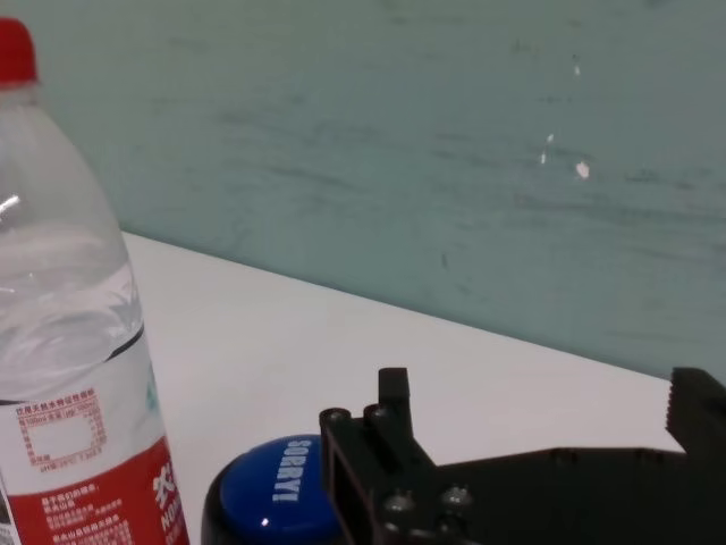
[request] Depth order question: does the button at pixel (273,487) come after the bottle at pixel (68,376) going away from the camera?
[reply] Yes.
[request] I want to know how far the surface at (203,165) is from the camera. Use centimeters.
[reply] Around 68.0 cm.
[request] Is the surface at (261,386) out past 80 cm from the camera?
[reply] No.
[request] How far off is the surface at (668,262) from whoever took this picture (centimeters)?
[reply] Around 39.4 cm.
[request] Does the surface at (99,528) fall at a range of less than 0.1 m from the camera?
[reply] No.
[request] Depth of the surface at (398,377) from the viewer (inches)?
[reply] Around 6.6 in.
